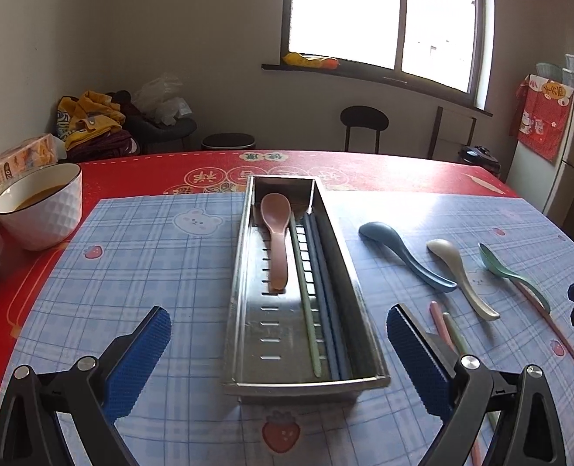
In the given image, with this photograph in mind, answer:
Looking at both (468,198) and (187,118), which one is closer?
(468,198)

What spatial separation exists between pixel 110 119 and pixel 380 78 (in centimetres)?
123.6

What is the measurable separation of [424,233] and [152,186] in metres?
0.423

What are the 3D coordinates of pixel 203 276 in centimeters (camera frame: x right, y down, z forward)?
(-8.0, 4.2, 24.8)

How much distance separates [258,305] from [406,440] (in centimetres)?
16.4

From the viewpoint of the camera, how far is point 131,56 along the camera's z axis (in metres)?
0.872

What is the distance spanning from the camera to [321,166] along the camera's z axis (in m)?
0.518

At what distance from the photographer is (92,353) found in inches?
6.19

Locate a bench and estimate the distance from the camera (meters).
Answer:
(139,272), 0.241 meters

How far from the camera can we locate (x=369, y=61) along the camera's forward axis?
1229 millimetres

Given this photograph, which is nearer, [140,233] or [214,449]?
[214,449]

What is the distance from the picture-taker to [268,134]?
1.234 metres

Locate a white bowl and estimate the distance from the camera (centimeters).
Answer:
(46, 210), 21.5 centimeters

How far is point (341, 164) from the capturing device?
53.5 cm

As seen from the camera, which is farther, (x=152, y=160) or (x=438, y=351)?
(x=152, y=160)

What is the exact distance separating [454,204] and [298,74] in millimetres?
988

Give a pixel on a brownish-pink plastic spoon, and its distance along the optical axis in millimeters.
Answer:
[277,237], 276 millimeters

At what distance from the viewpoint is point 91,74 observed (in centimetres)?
76.7

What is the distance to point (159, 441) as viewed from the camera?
11.7 cm

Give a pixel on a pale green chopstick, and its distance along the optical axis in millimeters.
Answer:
[304, 289], 242 millimeters

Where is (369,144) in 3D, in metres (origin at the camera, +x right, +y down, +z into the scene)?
(0.436, -0.464, 1.314)
